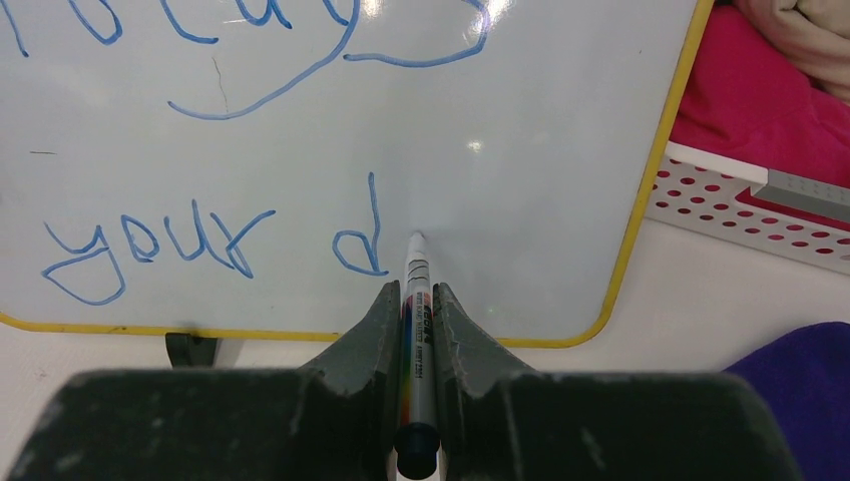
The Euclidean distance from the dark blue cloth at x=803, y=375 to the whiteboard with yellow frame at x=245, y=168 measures 13 inches.
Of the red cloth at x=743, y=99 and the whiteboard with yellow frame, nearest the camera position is the whiteboard with yellow frame.
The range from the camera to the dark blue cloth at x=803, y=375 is 10 inches.
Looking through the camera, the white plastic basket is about 10 inches away.
